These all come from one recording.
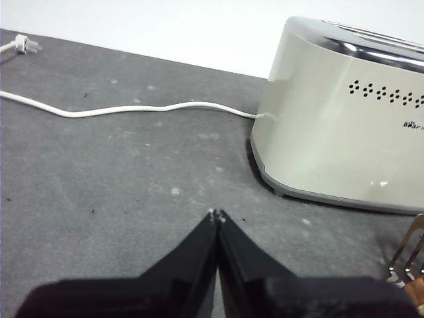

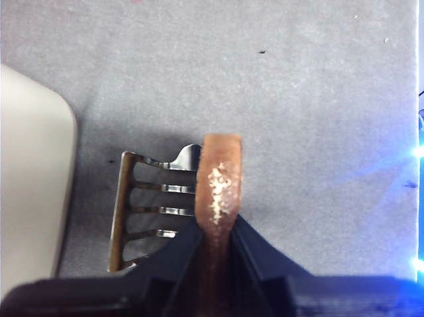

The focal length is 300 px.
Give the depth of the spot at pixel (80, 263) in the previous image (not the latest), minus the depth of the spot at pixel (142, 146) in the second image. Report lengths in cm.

-3.8 cm

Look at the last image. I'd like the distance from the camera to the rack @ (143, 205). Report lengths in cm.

approximately 27.1 cm

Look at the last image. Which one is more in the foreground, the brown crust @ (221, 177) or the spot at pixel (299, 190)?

the brown crust @ (221, 177)

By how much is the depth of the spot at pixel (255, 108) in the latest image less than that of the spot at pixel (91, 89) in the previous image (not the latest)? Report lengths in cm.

24.3 cm

